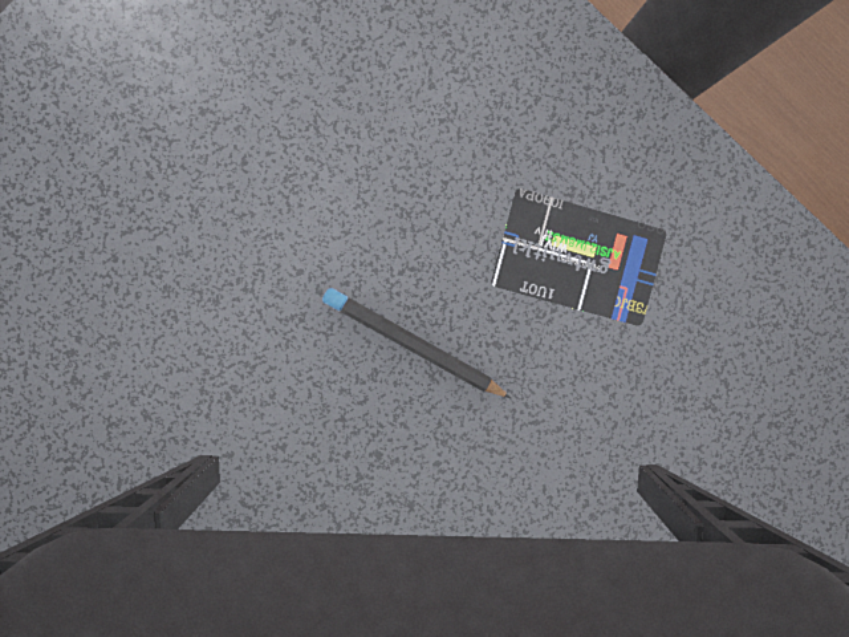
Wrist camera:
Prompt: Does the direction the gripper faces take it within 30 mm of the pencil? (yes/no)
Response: yes

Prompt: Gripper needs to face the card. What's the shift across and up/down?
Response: Aiming the tool tip at the card without moving forward requires 80 mm right and 52 mm up.

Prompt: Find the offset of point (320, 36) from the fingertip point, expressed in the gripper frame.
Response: In the end effector's own frame, reaching point (320, 36) takes a move of 57 mm left, 165 mm up and 143 mm forward.

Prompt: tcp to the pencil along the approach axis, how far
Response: Only counting the approach direction, the pencil is forward of the fingertip plane by 118 mm.

